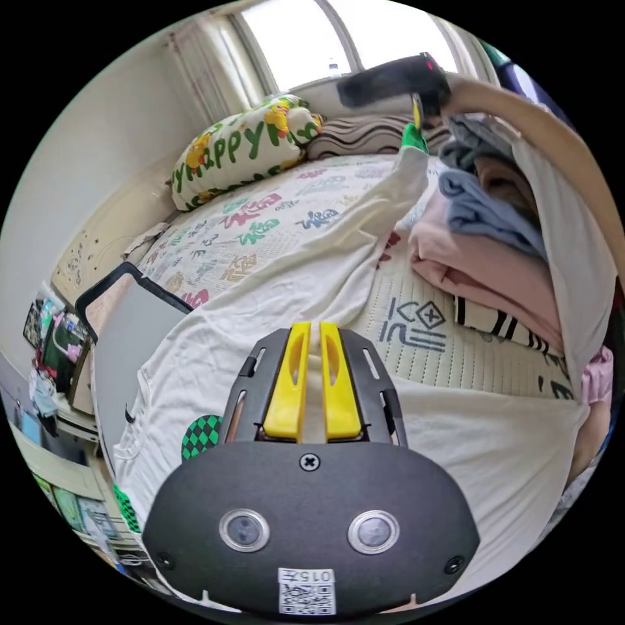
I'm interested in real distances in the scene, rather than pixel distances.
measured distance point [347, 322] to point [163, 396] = 0.27 m
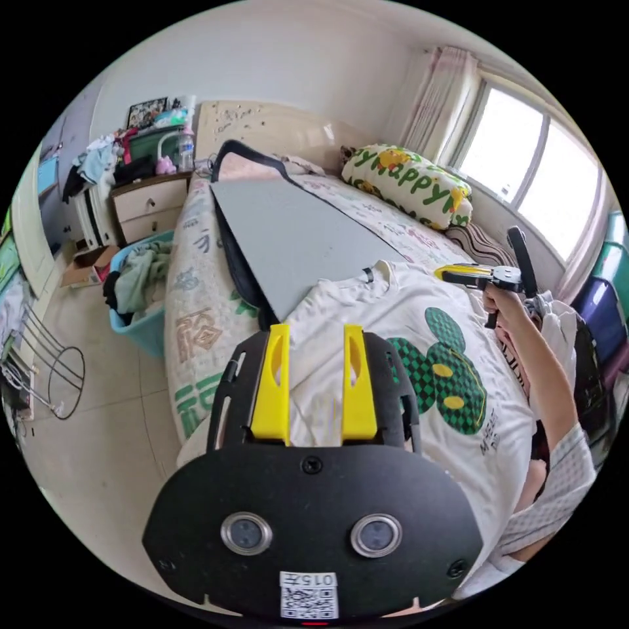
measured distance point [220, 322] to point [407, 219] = 1.14 m
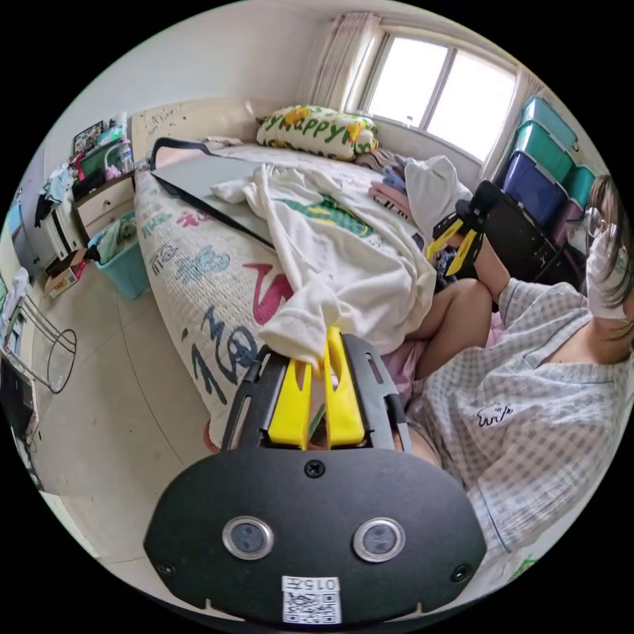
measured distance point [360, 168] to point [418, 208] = 0.88 m
